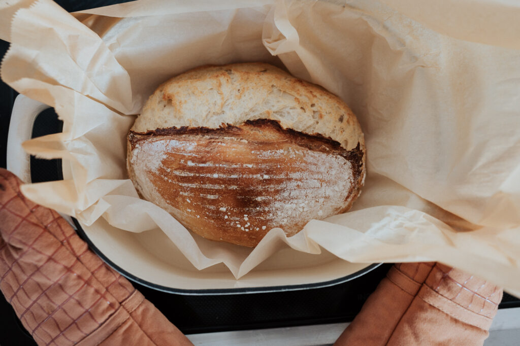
- the pink oven mitt at pixel (x=425, y=308) distance from viewpoint (metres): 0.409
- the surface at (x=75, y=104) z-depth (metres): 0.369
- camera-to-pot handle at pixel (x=22, y=135) distance (metres): 0.395
- the scored crust at pixel (x=245, y=152) distance from lens (metres): 0.395
- estimated depth of the surface at (x=19, y=272) (metres): 0.390
- depth offset the surface at (x=162, y=98) relative to the surface at (x=27, y=40) (metres): 0.071
